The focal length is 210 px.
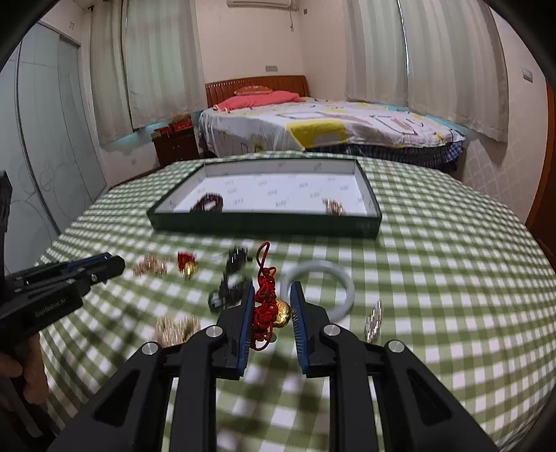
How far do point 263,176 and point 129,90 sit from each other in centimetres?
237.7

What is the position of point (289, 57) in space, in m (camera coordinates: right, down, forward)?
(0.255, -2.458, 2.098)

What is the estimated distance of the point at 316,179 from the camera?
0.38 meters

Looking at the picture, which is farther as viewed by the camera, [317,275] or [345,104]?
[345,104]

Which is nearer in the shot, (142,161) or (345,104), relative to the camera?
(345,104)

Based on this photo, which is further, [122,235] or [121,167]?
[121,167]

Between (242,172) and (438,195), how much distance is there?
41.1cm

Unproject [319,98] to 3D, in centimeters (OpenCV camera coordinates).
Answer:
(63.4, -182.2, 228.8)

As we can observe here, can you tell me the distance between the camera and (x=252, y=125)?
2.592 ft

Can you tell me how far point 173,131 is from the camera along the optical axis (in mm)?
1855

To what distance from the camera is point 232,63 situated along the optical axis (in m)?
1.92

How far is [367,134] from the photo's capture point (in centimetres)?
66.7

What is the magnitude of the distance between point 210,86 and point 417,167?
2436 millimetres

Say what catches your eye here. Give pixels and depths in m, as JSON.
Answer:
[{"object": "red knotted charm", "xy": [264, 306], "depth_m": 0.115}]

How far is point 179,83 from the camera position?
1759 mm

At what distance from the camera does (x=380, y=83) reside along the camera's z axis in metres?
1.32

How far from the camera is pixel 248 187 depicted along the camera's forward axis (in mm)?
383

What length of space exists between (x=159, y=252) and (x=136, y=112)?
2398mm
